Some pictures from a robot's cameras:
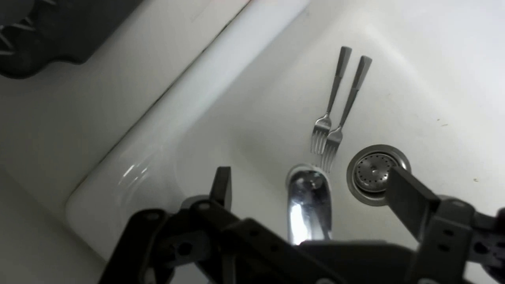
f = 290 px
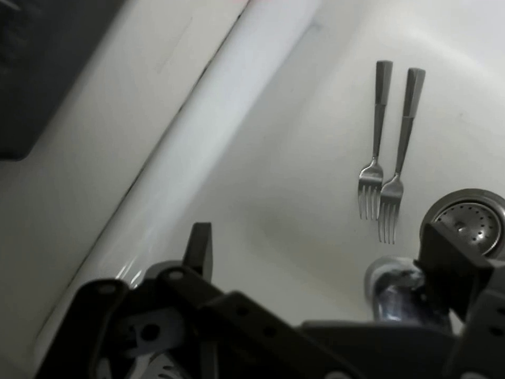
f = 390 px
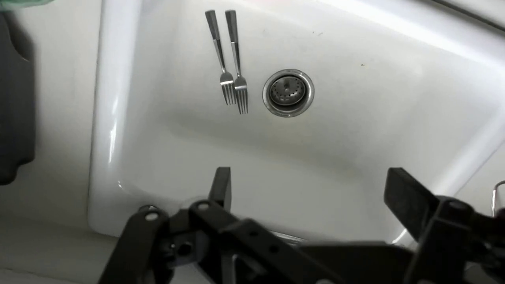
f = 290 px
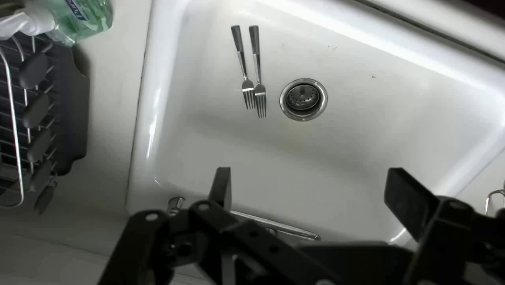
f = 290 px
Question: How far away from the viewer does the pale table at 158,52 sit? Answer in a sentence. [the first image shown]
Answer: The estimated depth of the pale table at 158,52 from the camera is 32.5 cm.

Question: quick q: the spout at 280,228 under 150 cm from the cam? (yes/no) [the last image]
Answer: yes

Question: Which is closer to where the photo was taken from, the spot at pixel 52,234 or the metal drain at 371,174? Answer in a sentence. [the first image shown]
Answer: Of the spot at pixel 52,234 and the metal drain at 371,174, the shallower in depth is the spot at pixel 52,234.

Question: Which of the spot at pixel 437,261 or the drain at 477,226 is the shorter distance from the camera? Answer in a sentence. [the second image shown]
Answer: Between the spot at pixel 437,261 and the drain at 477,226, the one that comes first in depth is the spot at pixel 437,261.

